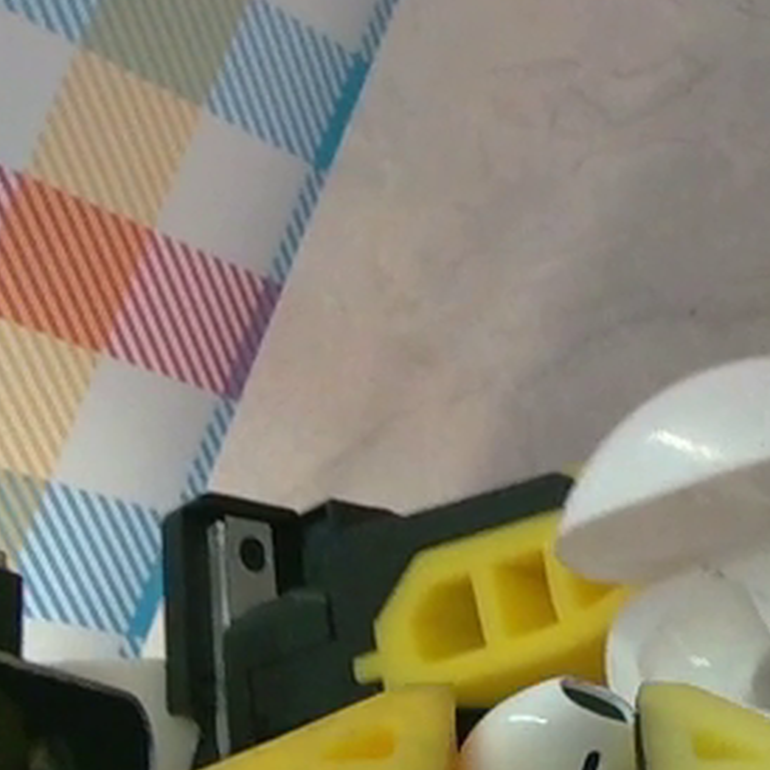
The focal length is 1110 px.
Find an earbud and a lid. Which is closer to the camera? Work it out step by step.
Earbud: at (549, 762), depth: about 7.8 cm
Lid: at (760, 453), depth: about 11.8 cm
Depths: 7.8 < 11.8
Closer to the camera: earbud
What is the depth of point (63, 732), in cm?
12.0
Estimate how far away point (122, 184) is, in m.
0.71
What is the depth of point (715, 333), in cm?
42.6
